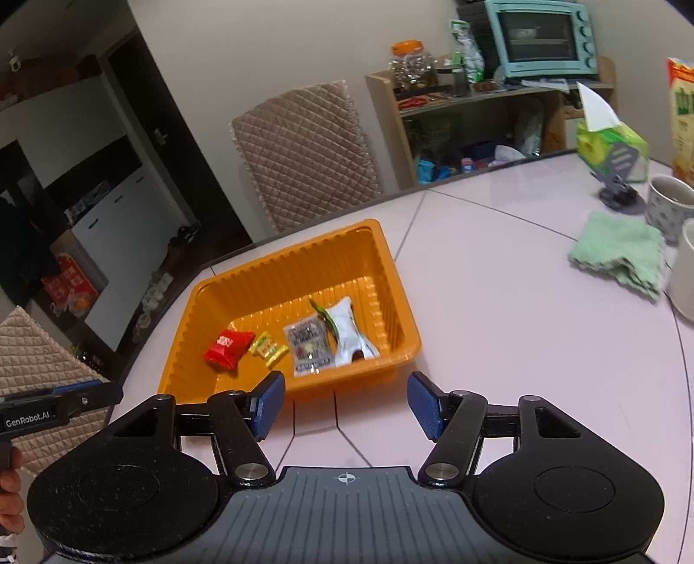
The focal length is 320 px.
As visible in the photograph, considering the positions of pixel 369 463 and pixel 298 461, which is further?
pixel 298 461

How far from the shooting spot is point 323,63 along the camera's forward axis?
1003 mm

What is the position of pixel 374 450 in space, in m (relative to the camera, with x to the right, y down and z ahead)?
(0.024, 0.131, 0.262)

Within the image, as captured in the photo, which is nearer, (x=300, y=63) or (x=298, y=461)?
(x=298, y=461)

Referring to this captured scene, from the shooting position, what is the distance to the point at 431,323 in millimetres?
339

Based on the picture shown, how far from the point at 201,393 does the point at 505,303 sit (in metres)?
0.361

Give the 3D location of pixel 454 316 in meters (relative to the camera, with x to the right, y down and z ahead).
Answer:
(0.116, 0.017, 0.334)

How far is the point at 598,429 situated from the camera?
0.194m

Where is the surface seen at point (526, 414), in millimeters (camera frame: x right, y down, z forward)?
(49, 31, 75)

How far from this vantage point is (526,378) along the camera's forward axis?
0.842 feet

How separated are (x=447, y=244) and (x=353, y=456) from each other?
0.975ft

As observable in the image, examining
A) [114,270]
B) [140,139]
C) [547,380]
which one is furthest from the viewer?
[140,139]

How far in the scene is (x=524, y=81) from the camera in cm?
77.4

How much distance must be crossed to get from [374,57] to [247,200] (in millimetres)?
838

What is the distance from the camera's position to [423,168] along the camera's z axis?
100.6 centimetres

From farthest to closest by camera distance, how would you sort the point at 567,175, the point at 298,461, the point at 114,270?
the point at 114,270
the point at 567,175
the point at 298,461

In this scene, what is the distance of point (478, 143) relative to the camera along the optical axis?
3.678ft

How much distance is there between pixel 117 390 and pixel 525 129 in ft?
4.497

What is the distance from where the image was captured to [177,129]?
239.4 cm

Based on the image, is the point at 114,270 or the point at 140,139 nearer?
the point at 114,270

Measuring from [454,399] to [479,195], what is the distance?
1.550 feet

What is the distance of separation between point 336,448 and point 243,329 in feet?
0.749

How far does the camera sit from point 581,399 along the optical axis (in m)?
0.219
